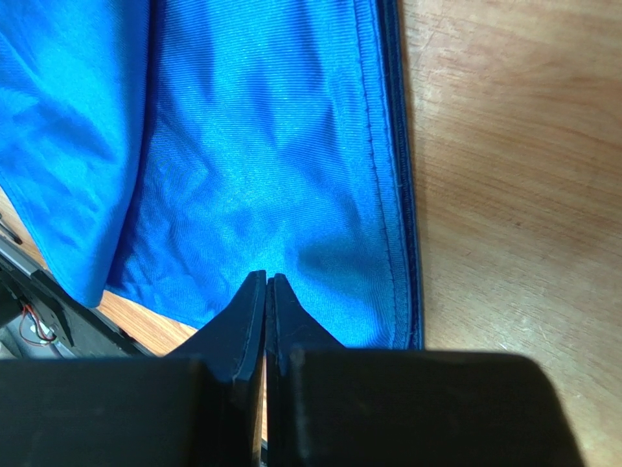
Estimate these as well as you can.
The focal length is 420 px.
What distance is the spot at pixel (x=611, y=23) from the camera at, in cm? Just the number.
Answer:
7.6
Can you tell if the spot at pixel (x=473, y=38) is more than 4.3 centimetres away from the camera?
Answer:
Yes
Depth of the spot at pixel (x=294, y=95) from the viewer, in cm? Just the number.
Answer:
11.4
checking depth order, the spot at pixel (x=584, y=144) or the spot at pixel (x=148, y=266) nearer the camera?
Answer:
spot at pixel (x=584, y=144)
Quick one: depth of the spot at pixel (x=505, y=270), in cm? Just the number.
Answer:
11.2
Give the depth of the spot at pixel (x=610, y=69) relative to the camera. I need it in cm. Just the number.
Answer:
7.9
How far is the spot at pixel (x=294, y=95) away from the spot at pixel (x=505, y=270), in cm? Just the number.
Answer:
7.2
